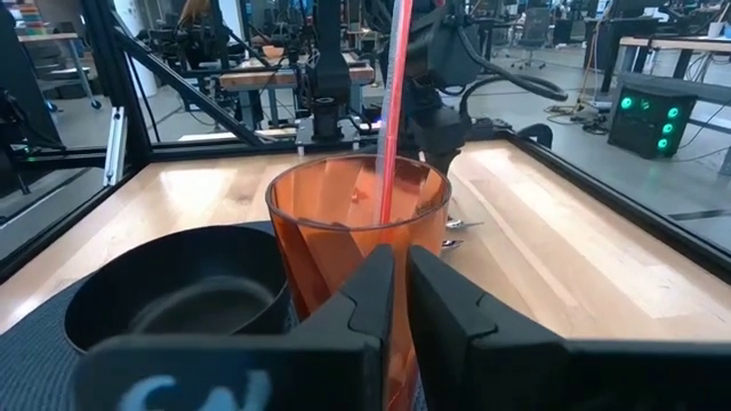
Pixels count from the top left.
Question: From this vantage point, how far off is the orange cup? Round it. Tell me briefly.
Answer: 19 centimeters, roughly.

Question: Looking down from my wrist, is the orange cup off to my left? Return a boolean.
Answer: true

